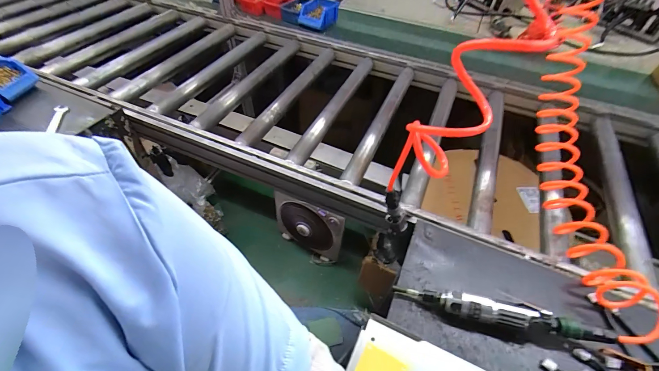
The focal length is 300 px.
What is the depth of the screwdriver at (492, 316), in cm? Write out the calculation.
Edges: (406, 295), (615, 333)
Actual size across the line of sight ~ 32.4 cm
Size in pixels = sqrt((615 - 406)**2 + (333 - 295)**2) = 212 px
Depth = focal length * actual size / size in pixels = 300 * 32.4 / 212 = 45.8 cm
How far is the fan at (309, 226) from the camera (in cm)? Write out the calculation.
Edges: (274, 191), (336, 261)
Actual size across the line of sight ~ 38.7 cm
Size in pixels = sqrt((336 - 274)**2 + (261 - 191)**2) = 94 px
Depth = focal length * actual size / size in pixels = 300 * 38.7 / 94 = 123.5 cm
